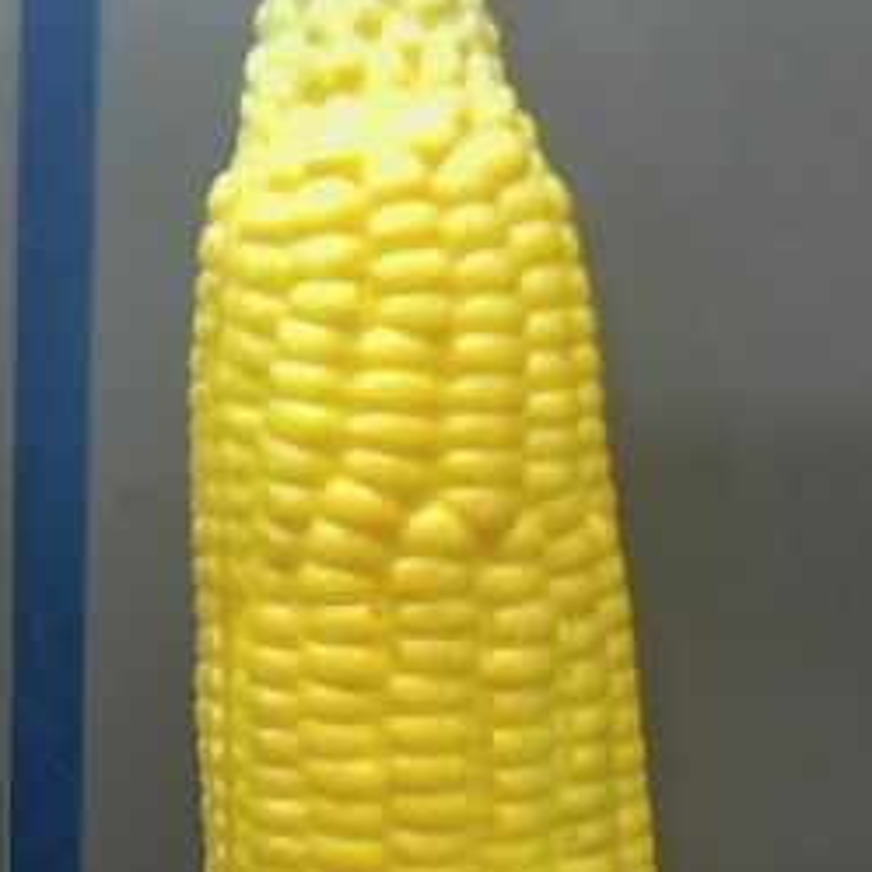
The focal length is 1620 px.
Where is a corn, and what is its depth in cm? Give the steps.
Location: (418, 716)
Edges: (201, 621), (624, 596)
Apparent span = sqrt((624 - 201)**2 + (621 - 596)**2) = 424 px
Actual span ~ 4.3 cm
Depth = focal length * actual span / apparent span = 1620 * 4.3 / 424 = 16.4 cm
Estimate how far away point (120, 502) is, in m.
0.20
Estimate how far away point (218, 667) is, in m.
0.17
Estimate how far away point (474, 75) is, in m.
0.16
